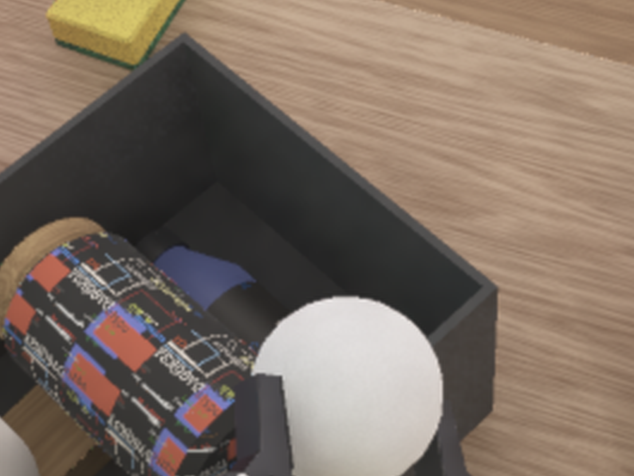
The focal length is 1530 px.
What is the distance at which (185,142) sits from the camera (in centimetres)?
77.0

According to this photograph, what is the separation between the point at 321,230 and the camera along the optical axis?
74.0 centimetres

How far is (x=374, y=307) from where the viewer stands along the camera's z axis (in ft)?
1.448

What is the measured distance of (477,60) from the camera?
84.7cm
